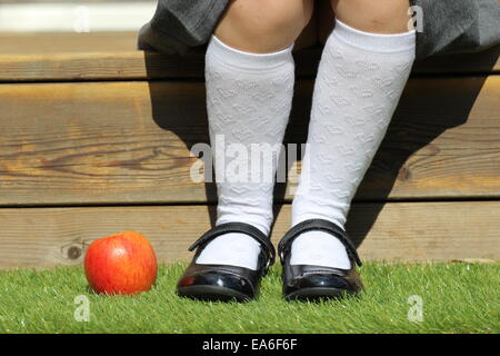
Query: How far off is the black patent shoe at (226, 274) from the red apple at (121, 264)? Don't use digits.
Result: Eleven centimetres
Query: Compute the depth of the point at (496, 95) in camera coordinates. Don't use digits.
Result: One hundred thirty-six centimetres
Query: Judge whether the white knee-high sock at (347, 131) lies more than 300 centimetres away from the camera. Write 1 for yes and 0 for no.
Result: 0
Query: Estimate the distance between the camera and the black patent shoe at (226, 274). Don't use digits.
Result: One hundred twenty centimetres
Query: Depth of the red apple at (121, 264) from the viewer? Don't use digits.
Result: One hundred twenty-four centimetres
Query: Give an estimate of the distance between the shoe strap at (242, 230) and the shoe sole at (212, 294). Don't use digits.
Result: Nine centimetres
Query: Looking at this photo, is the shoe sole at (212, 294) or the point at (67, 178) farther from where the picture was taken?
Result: The point at (67, 178)
